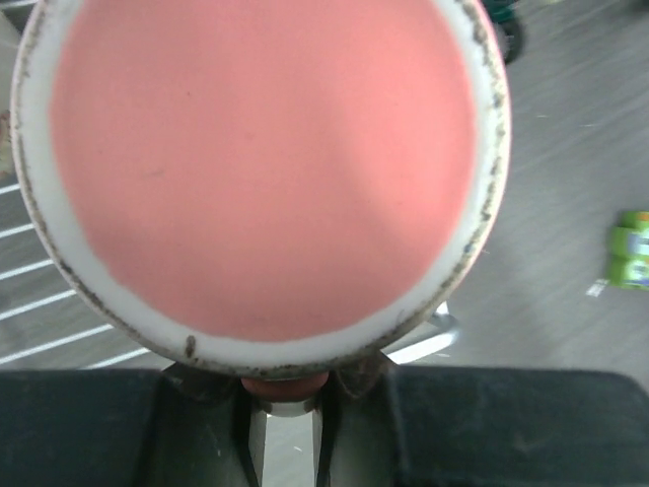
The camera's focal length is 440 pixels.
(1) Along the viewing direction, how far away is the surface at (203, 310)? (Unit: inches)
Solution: 2.8 in.
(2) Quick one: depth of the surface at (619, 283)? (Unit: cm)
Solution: 41.2 cm.
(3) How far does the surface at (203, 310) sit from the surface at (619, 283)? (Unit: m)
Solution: 0.446 m.
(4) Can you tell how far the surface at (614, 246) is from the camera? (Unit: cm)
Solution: 41.7 cm.
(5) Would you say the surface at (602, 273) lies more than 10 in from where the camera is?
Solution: Yep.
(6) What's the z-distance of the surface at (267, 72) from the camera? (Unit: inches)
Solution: 2.8 in.
